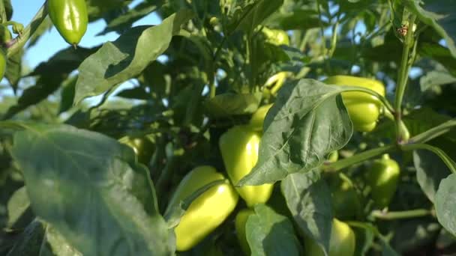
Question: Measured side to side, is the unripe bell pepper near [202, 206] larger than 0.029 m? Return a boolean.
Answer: True

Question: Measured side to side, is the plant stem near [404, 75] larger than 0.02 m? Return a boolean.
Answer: False

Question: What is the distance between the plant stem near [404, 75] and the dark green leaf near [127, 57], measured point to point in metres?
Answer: 0.27 m

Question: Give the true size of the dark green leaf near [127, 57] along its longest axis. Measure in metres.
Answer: 0.13 m

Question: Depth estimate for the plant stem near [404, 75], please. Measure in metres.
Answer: 0.80 m

